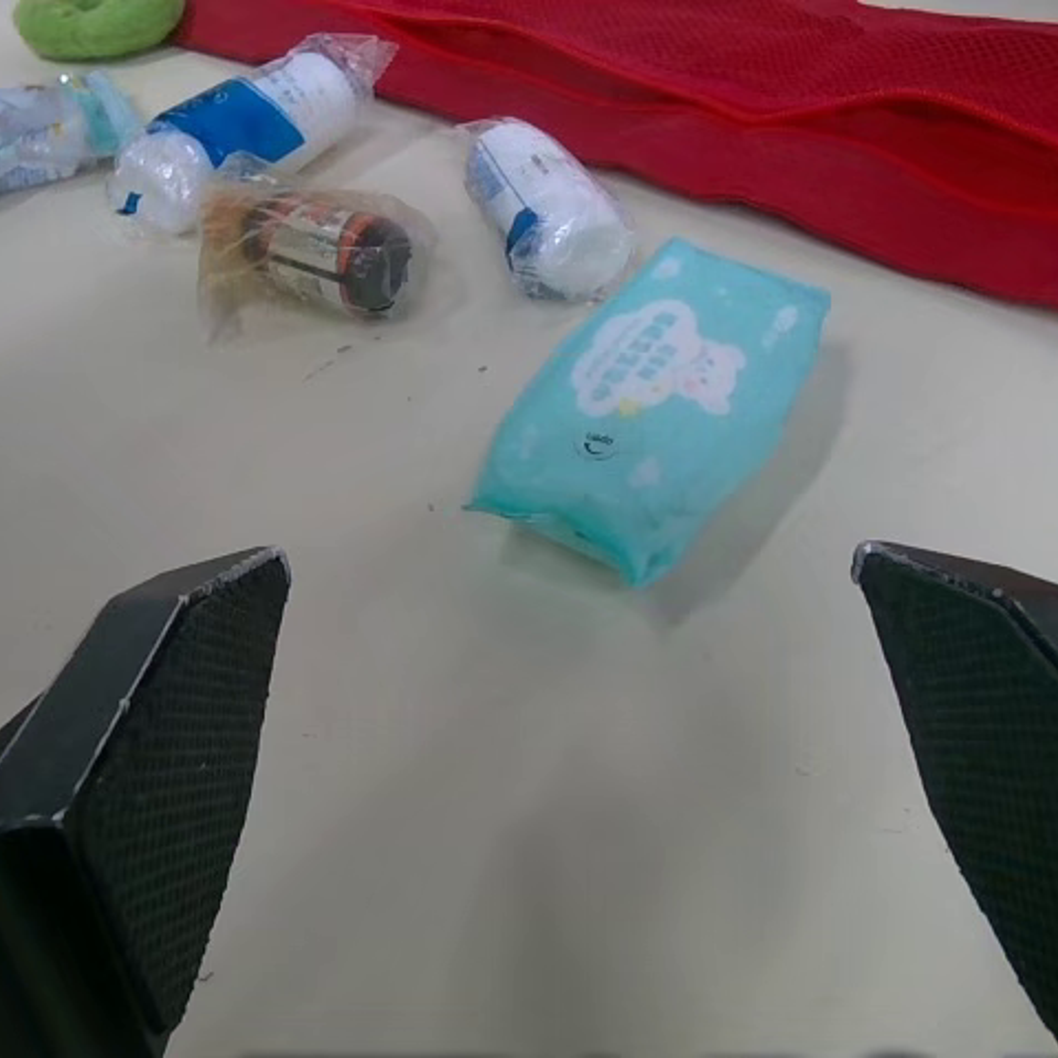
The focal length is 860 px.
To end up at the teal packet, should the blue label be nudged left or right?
Right
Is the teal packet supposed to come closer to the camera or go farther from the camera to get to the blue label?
Farther
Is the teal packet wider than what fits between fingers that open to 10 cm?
Nope
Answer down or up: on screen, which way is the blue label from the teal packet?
Up
